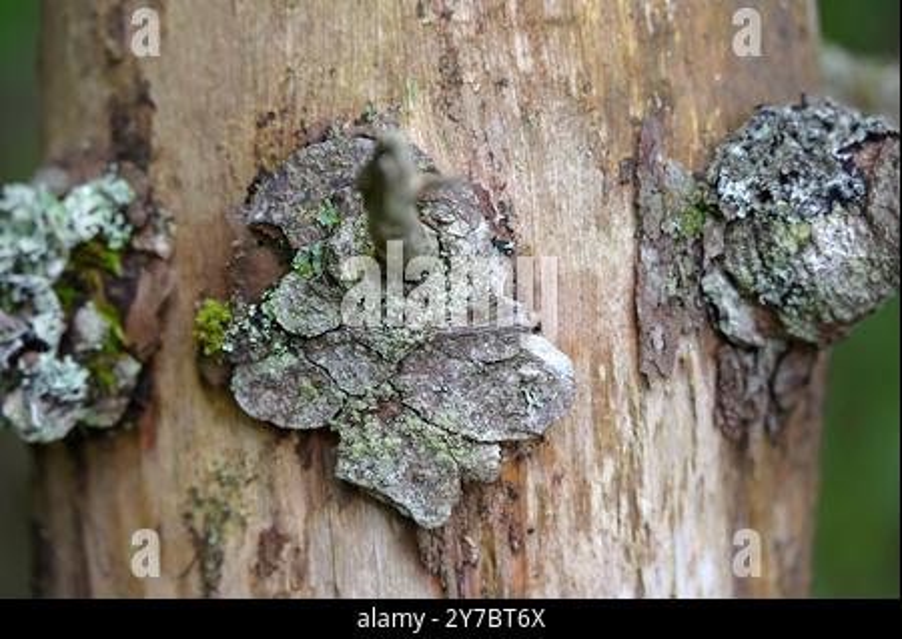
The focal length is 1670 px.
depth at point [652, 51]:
36 cm.
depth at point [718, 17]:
37 cm.
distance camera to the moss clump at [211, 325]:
37 cm.
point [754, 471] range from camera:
39 cm.
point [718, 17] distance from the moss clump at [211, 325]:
13 cm.
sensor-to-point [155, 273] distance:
38 cm.
